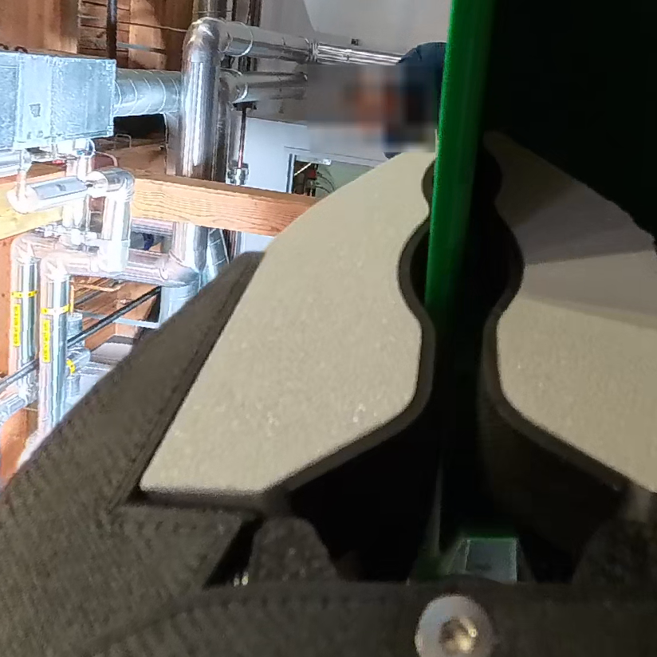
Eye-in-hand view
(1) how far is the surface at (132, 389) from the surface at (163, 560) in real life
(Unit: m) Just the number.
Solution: 0.022
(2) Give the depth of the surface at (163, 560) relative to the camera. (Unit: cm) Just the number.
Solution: 6.8
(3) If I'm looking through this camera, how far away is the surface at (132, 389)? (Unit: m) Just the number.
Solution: 0.082
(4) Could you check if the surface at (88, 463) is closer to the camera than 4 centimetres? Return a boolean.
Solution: False
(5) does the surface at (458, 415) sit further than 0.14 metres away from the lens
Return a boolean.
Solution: False
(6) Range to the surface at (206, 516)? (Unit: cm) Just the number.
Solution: 7.0
